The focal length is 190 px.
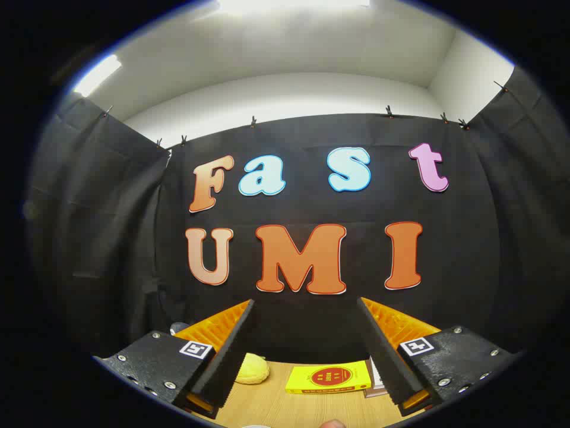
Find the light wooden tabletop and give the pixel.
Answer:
[275, 404]

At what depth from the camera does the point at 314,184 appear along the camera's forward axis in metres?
0.83

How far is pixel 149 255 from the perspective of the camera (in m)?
0.92

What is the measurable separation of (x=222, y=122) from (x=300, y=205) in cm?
98.5

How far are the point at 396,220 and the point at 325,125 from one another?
664mm

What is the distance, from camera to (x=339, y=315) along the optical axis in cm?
64.2

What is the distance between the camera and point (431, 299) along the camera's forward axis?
55.1cm

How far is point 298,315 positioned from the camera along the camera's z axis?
684mm

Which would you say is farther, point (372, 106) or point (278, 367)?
point (372, 106)

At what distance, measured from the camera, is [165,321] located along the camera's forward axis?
2.623 ft

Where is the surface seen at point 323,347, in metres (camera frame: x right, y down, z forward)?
(0.139, 0.625, 0.609)

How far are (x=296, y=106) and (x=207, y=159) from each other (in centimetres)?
68.3

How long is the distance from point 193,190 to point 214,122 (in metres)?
0.67

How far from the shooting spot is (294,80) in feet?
3.95

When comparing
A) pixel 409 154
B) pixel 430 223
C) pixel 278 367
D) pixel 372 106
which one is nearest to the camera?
pixel 278 367

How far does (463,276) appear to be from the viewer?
1.733ft

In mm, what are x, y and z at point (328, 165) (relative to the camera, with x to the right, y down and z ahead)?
(190, -253, 844)

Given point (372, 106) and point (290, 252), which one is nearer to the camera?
point (290, 252)

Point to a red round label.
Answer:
(329, 377)
